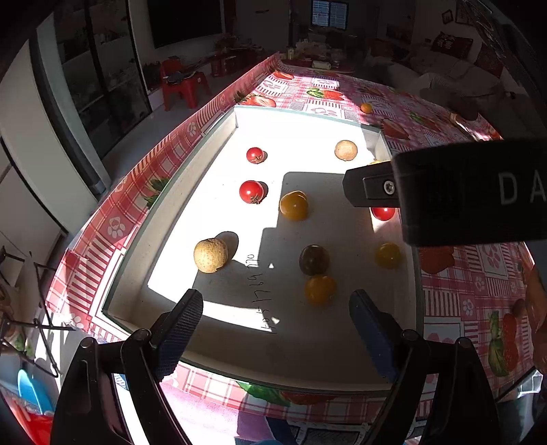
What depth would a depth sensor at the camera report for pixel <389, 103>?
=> Somewhere near 39.7 centimetres.
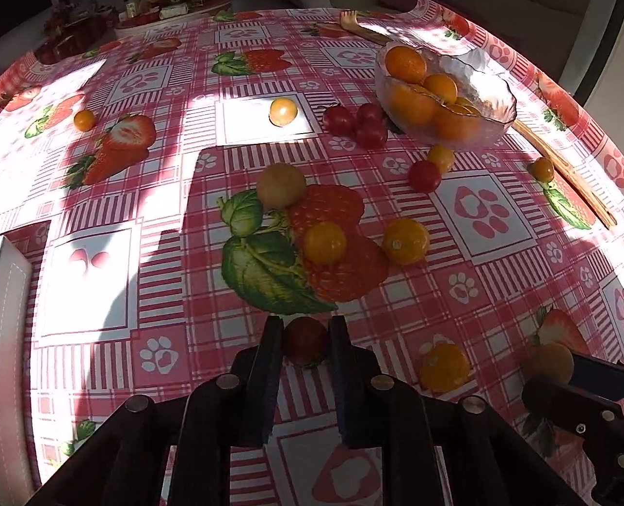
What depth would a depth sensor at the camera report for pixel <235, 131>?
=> Somewhere near 20.2 centimetres.
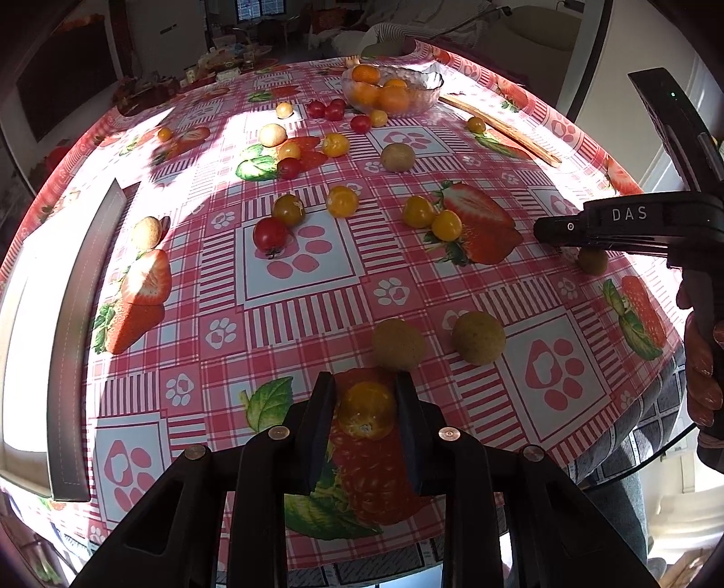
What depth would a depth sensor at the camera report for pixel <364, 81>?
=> Somewhere near 26.2 centimetres.
